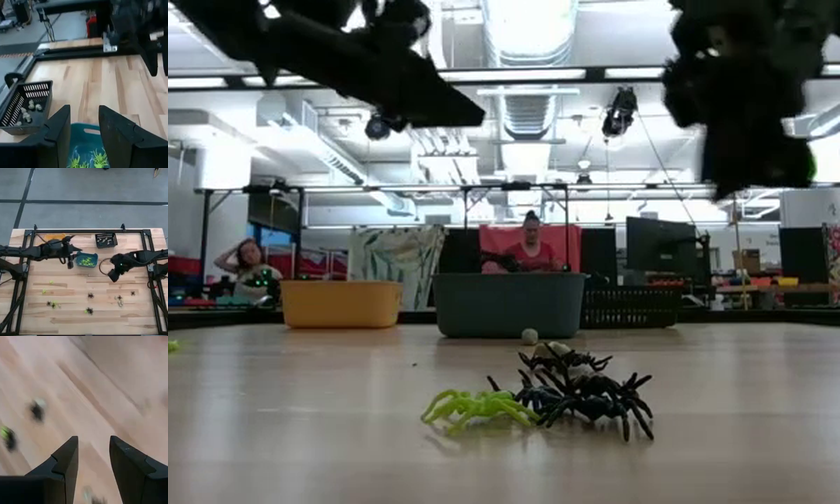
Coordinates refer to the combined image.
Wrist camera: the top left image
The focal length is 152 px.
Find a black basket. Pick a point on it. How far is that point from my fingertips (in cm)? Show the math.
Where the fingertips would meet: at (85, 111), depth ≈ 11.0 cm
Black basket: at (25, 108), depth ≈ 43.0 cm
Ahead = object depth - fingertip depth = 43.0 - 11.0 = 32.0 cm
Right of the fingertips ≈ -14.0 cm
Down from the fingertips ≈ 4.7 cm
Straight-line distance = √(ahead² + right² + down²) = √(32.0² + (-14.0)² + 4.7²) = 35.2 cm
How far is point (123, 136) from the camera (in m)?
0.07
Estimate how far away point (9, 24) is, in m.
3.83
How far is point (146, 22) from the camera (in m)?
0.24
